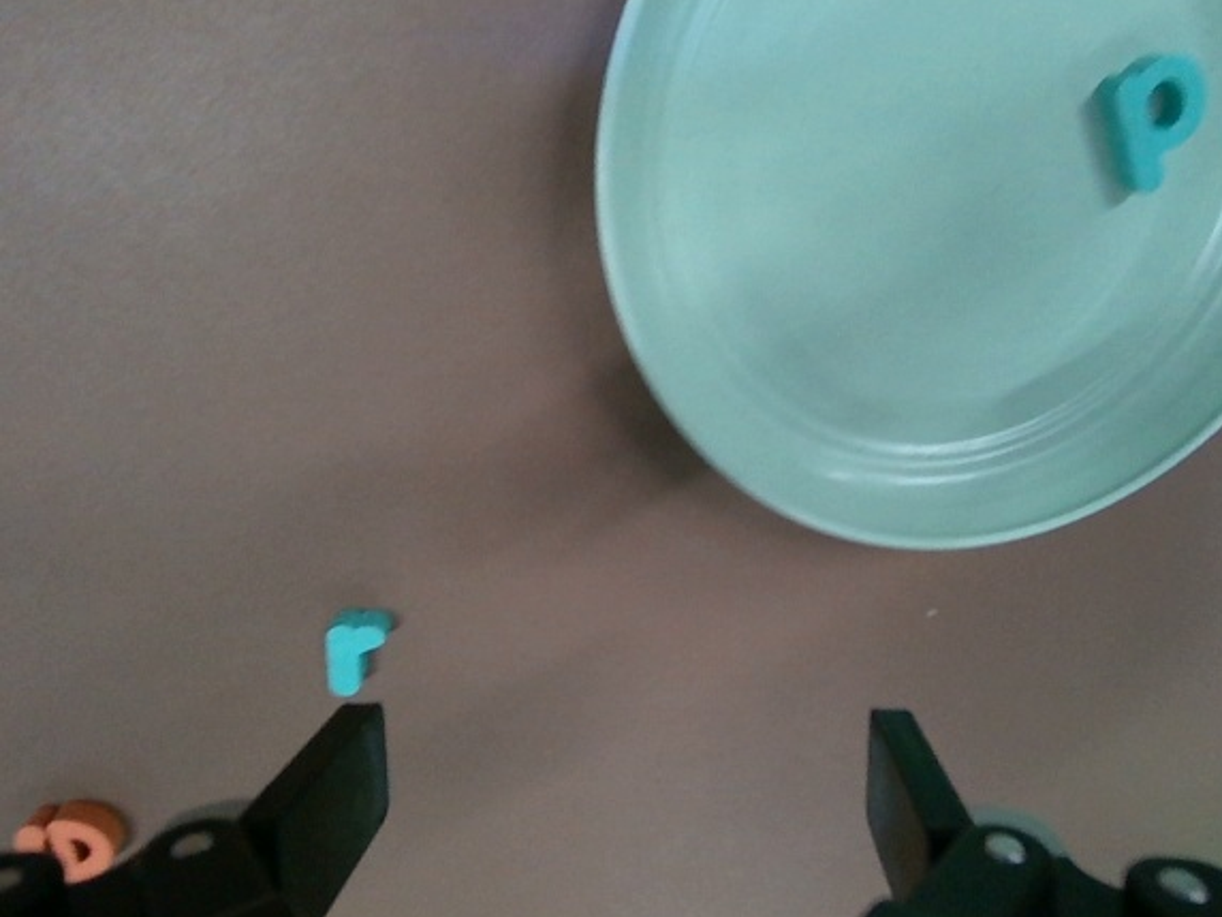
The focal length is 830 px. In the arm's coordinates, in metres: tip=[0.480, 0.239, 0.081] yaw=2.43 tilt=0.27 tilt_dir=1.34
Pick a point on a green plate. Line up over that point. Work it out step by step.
Green plate: at (900, 296)
Where the gripper would land: (610, 525)
Error right in the picture ≈ 0.082 m
Error up in the picture ≈ 0.067 m
Picture right, in the arm's axes = (cos(yaw), sin(yaw)) = (cos(2.43), sin(2.43)) = (-0.757, 0.653)
Picture up, in the arm's axes = (-sin(yaw), cos(yaw)) = (-0.653, -0.757)
Move = error right × picture right + error up × picture up = 0.082 × (-0.757, 0.653) + 0.067 × (-0.653, -0.757) = (-0.106, 0.003) m
New position = tip + move = (0.480, 0.239) + (-0.106, 0.003) = (0.374, 0.242) m
Distance to move = √((-0.106)² + 0.003²) = 0.106 m
Lined up before moving (within 0.02 m)? 0.106 ≥ 0.02, so no
